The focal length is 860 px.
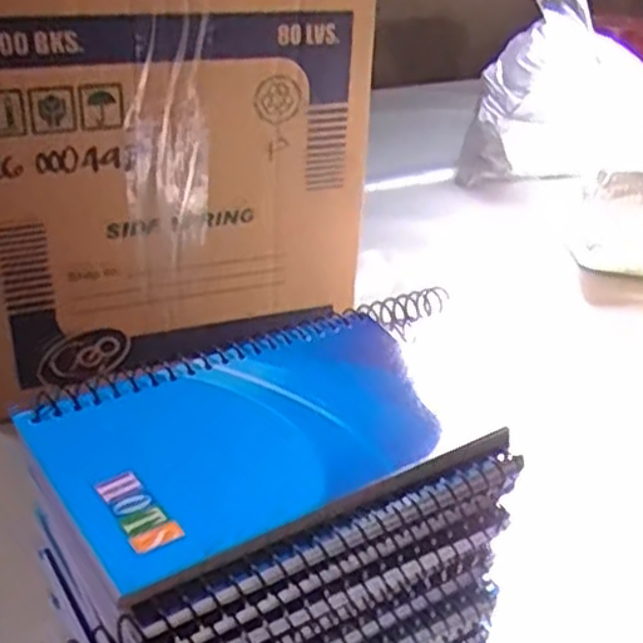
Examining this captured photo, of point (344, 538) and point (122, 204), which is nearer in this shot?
point (344, 538)

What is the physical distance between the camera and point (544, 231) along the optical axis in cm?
91.7

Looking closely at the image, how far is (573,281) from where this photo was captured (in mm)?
814

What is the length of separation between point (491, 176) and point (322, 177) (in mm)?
463

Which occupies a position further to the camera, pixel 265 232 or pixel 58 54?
pixel 265 232

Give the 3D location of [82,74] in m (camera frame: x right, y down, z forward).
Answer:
(-0.139, -0.143, 0.504)

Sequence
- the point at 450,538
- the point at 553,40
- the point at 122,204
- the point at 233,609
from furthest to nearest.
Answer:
the point at 553,40 → the point at 122,204 → the point at 450,538 → the point at 233,609

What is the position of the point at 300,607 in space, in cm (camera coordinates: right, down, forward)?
(-0.6, 8.1, 24.2)

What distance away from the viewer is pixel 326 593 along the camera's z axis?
0.805 ft

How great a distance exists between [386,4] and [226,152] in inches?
29.76

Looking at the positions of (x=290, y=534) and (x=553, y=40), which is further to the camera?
(x=553, y=40)

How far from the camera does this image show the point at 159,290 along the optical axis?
1.958 ft

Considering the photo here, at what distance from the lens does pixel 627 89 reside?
3.217ft

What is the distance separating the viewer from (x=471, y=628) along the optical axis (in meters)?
0.298

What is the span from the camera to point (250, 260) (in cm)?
61.2

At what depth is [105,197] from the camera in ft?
1.796

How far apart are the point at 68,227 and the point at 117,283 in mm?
55

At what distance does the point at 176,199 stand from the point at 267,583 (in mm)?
384

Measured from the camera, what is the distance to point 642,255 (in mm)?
788

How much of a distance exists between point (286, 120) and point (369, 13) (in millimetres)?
87

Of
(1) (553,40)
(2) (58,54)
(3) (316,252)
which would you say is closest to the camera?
(2) (58,54)

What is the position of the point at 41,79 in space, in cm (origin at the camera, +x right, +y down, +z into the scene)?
(-15.8, -13.7, 49.3)

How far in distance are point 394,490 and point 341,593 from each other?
0.033 meters
